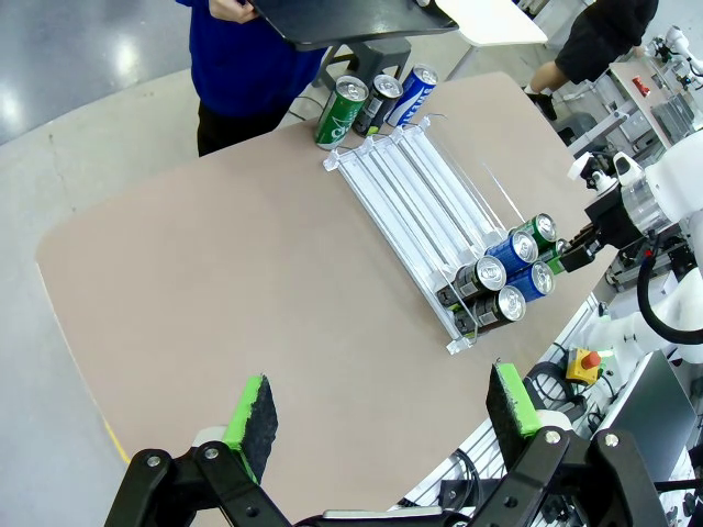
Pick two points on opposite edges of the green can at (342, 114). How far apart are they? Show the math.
Real span ~ 5.0 cm
Opposite edges: (325, 106), (354, 120)
Apparent span = sqrt((354 - 325)**2 + (120 - 106)**2) = 32 px
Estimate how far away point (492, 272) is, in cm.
53.7
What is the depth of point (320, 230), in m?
0.606
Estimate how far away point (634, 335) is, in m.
0.788
